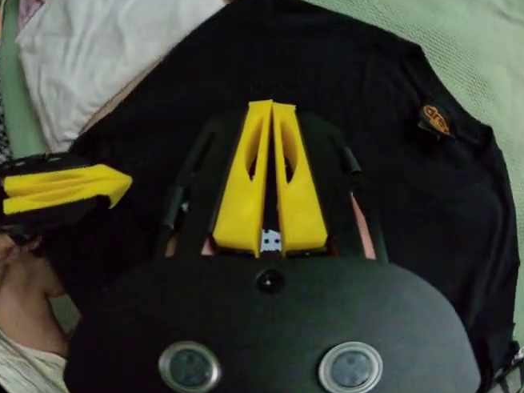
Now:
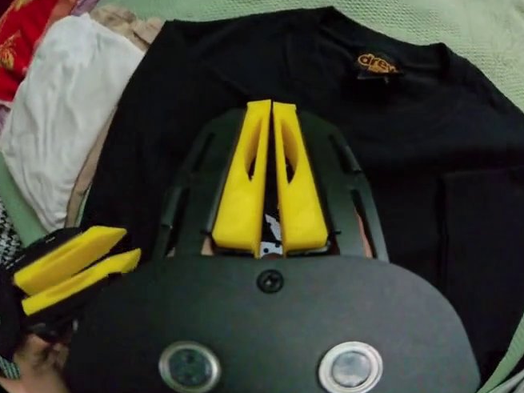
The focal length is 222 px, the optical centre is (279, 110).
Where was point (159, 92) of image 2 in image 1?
[230, 54]
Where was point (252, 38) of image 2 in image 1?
[338, 39]
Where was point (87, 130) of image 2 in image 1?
[135, 59]
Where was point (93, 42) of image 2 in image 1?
out of view
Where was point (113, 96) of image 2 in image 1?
[176, 35]
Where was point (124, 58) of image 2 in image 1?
[200, 1]
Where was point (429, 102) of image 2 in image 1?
[460, 165]
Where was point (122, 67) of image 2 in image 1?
[195, 9]
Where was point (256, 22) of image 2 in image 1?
[345, 25]
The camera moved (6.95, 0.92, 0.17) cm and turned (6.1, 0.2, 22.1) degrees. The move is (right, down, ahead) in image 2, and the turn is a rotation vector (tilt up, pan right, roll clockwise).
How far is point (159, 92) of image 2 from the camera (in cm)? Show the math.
In image 1: (230, 54)
Lens distortion: too large to triangulate
Depth by eye ≈ 23.3 cm
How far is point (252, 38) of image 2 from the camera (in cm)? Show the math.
In image 1: (338, 39)
Lens distortion: small
Corrected for the turn = (338, 39) rotated by (-6.1, -0.2, -22.1) degrees = (310, 48)
Disparity in x = 310 - 252 = 58 px
Pixels from centre = 310 - 279 = 31 px
Depth = (focal length * move right - pixels from centre * move ahead) / disparity = (222 * 6.95 - 31 * 0.17) / 58 = (1542.9 - 5.27) / 58 = 1537.63 / 58 = 26.5 cm
